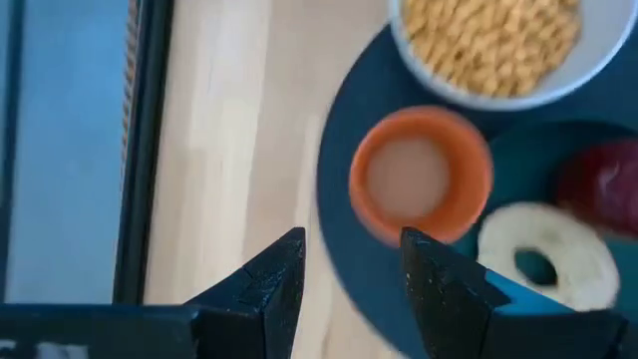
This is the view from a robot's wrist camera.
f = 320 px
> If this photo were printed on thin paper and viewed through the back against a light, would the red apple appear to the left or right of the orange cup?
Left
> Would shoving the red apple rightward bring it closer to the middle of the picture?
No
> Should a person facing the camera turn right to look at the bowl at pixel (614, 29)?
No
> Which half, bottom or top, does the orange cup occupy after the frame is given a three-quarter turn anticlockwise?
Bottom
> With pixel columns counted from the left edge, is the centre column minus the bowl at pixel (614, 29)'s column positive or negative?
Negative
